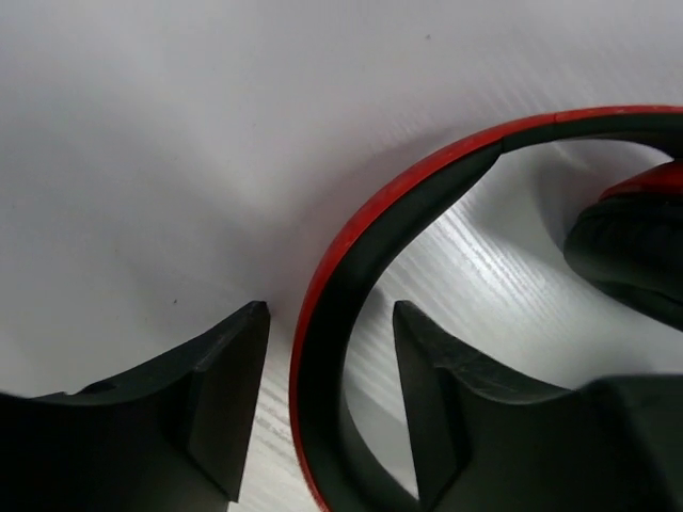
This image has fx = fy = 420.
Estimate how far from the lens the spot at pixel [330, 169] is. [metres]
Somewhere near 0.142 m.

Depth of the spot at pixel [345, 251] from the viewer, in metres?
0.124 m, roughly.

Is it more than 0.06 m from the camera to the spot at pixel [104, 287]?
yes

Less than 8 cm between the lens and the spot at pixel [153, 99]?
no

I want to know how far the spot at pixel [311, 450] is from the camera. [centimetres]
That's 13.6 cm.

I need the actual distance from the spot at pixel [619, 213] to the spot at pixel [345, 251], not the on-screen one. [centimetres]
About 8.0 cm apart.

